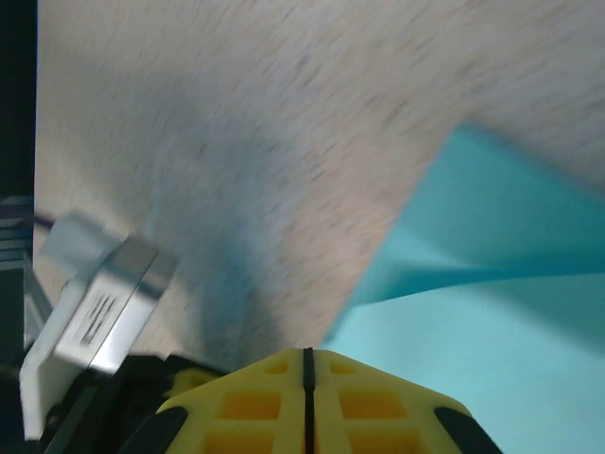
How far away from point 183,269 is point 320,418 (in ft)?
0.673

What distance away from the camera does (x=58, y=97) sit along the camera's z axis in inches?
16.17

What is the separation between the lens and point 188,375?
0.595 ft

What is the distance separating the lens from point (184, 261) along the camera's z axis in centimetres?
24.5

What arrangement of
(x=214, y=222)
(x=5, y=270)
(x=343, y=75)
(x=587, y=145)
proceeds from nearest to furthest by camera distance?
(x=587, y=145)
(x=343, y=75)
(x=214, y=222)
(x=5, y=270)

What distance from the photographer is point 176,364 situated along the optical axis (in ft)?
0.605

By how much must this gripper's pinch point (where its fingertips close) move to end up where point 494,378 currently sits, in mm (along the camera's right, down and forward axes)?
(60, 13, 25)

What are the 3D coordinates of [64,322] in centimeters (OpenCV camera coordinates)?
(-8.6, 3.3, 13.2)

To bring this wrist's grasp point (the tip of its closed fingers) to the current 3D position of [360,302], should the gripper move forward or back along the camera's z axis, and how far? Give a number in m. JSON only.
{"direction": "forward", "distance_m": 0.059}

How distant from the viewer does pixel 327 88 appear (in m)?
0.155

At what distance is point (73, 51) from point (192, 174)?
0.836 ft

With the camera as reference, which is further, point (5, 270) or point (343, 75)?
point (5, 270)

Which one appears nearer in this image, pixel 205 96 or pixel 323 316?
pixel 323 316

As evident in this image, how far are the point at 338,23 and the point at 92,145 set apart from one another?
29.2 centimetres

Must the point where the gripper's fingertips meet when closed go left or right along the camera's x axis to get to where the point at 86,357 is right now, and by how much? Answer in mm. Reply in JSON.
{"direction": "left", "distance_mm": 82}

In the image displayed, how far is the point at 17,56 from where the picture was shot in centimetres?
45.9

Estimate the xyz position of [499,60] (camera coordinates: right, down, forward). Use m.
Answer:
(0.059, -0.052, 0.111)

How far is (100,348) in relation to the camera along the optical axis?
0.445ft

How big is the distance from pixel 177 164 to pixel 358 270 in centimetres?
15.2

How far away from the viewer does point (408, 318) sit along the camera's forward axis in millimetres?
137

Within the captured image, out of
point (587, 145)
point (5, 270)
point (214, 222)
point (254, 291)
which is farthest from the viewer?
point (5, 270)

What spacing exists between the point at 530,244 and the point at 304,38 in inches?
4.85

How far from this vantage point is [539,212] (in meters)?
0.107

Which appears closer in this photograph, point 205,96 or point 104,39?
point 205,96

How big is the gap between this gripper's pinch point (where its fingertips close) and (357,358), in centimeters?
6.8

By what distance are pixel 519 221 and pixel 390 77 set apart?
0.222 feet

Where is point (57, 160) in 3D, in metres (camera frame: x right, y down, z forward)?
(-0.290, -0.083, 0.430)
